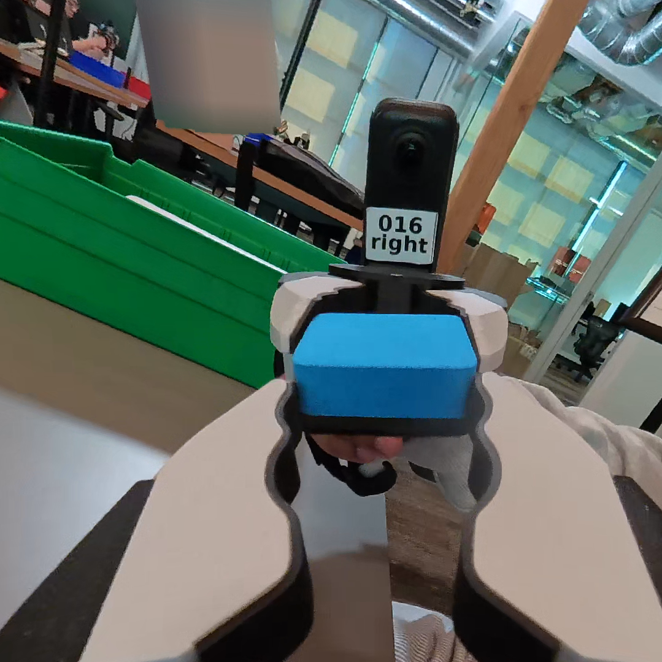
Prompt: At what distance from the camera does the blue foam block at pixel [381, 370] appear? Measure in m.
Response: 0.125 m.

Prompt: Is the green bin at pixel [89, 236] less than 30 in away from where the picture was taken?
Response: Yes.

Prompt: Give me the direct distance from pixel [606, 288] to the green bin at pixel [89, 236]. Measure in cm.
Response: 452.3 cm.

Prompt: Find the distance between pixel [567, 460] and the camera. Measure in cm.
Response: 8.7 cm.

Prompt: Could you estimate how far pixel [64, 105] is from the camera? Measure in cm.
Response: 391.6 cm.

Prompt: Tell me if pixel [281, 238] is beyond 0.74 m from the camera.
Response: No.

